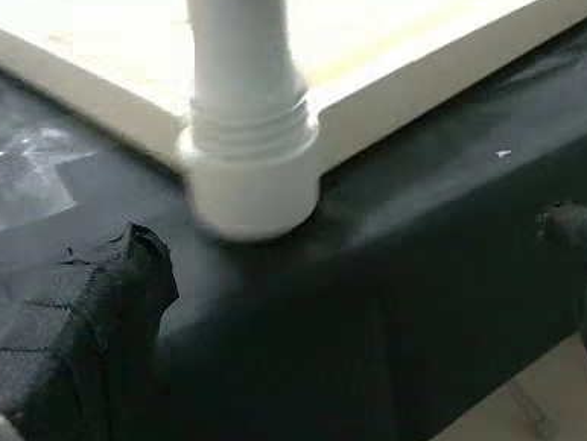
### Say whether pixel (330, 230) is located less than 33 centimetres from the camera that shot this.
yep

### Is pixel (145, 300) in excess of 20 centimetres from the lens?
nope

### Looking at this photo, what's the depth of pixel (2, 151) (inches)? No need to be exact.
12

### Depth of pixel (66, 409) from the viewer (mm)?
71

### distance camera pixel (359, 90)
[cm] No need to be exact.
25

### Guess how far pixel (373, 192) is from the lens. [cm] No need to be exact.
25

